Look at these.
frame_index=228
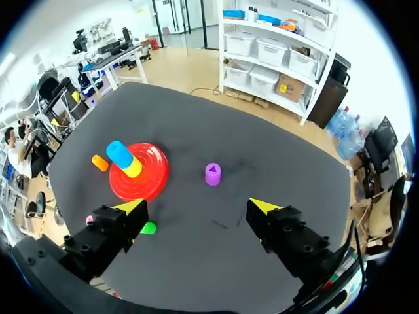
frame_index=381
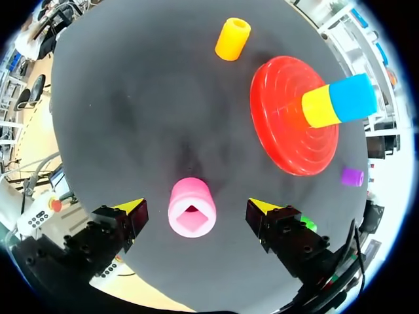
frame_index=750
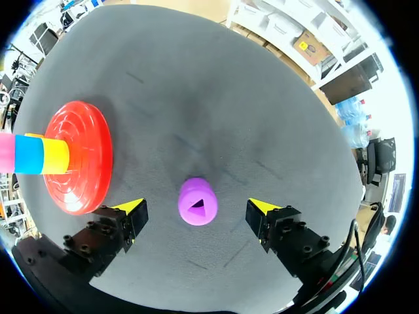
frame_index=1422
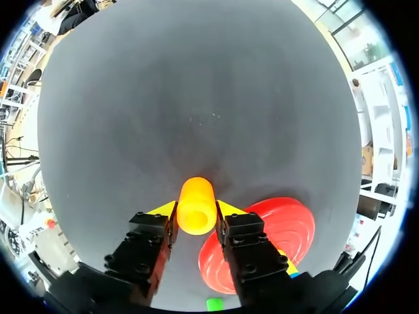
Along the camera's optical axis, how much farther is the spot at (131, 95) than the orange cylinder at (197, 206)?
around 46 mm
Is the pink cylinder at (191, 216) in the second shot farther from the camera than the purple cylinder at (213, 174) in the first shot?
nope
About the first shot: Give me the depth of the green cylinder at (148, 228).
around 238 mm
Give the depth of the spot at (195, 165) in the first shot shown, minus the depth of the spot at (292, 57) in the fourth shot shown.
217 mm
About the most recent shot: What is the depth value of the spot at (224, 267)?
around 115 mm
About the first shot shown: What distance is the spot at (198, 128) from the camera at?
around 410 mm
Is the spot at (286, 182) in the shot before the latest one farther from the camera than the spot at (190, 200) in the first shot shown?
nope
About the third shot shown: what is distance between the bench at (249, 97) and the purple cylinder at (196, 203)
around 145 mm
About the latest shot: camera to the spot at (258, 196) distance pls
around 135 mm
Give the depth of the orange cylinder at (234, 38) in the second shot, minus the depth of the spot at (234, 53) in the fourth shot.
-22 mm
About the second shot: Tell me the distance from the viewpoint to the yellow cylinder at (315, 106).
around 107 mm
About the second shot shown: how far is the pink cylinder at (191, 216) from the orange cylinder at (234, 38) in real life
around 168 mm
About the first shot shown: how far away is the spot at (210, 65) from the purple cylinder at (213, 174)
around 2527 mm
